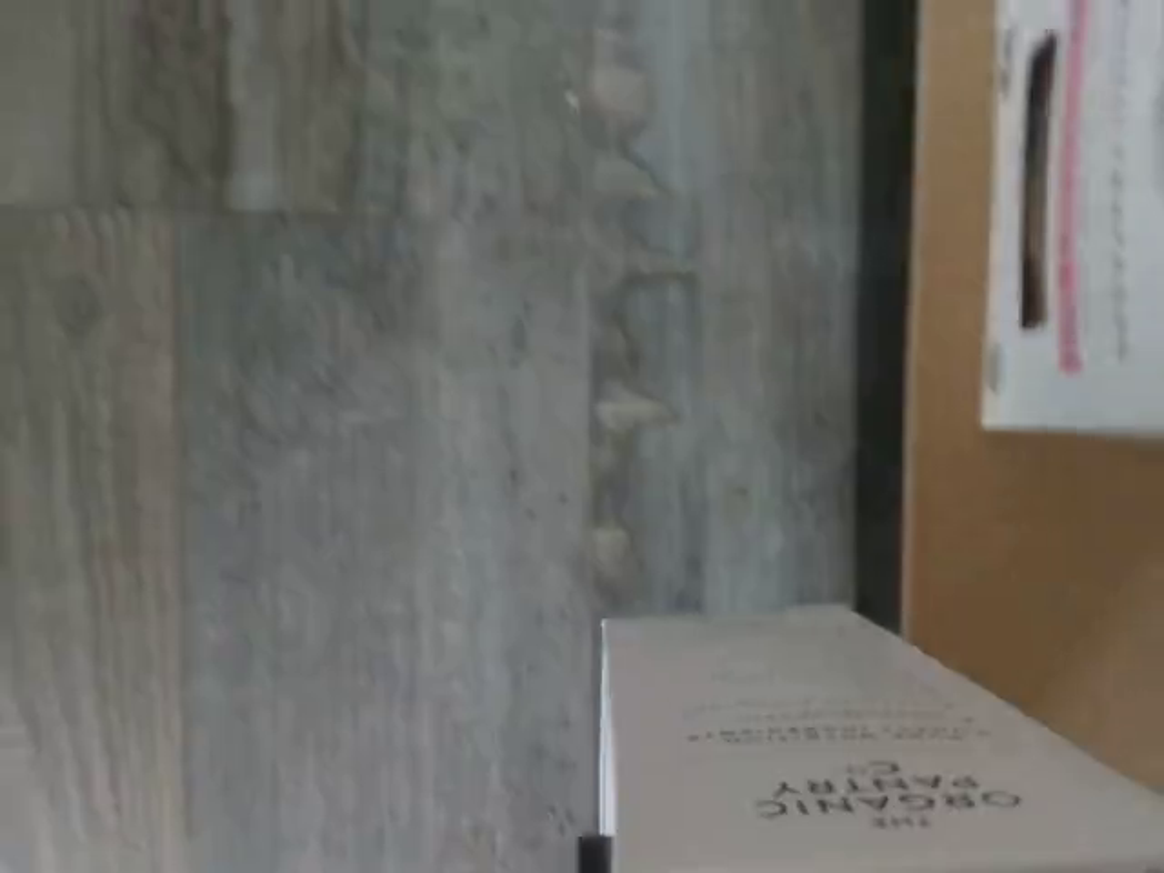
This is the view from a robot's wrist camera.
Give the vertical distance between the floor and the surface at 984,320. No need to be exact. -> It's 7 cm up.
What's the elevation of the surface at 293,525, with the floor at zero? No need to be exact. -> It's 0 cm up.
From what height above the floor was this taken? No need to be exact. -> The camera is at 39 cm.
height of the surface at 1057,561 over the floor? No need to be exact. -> It's 7 cm up.
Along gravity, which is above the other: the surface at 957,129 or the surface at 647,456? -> It's the surface at 957,129.
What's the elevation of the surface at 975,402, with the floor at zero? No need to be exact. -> It's 7 cm up.
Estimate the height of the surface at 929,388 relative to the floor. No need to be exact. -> It's 7 cm up.
